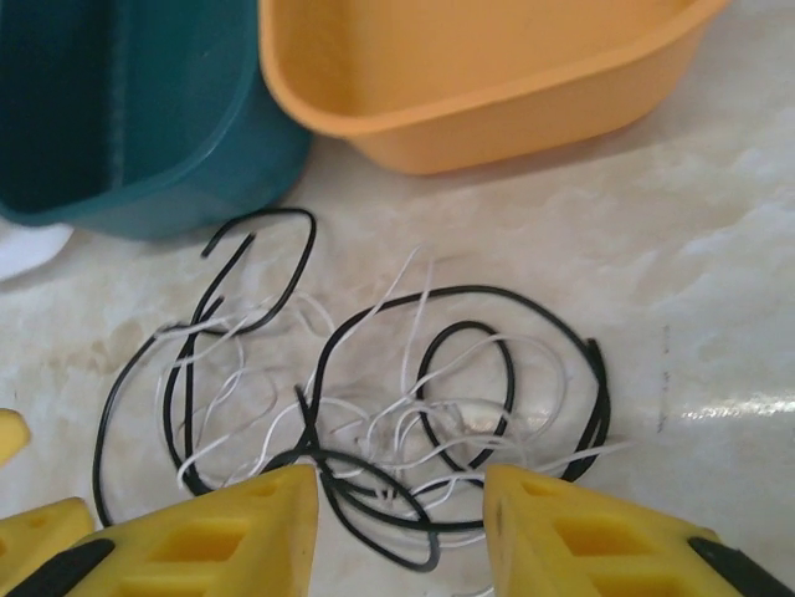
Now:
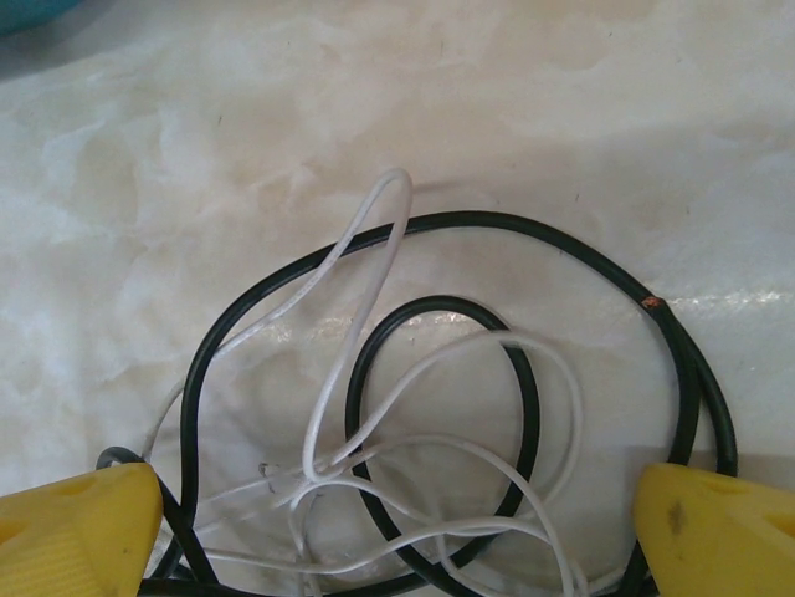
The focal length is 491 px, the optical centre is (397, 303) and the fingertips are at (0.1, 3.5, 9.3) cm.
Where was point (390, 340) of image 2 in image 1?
[446, 340]
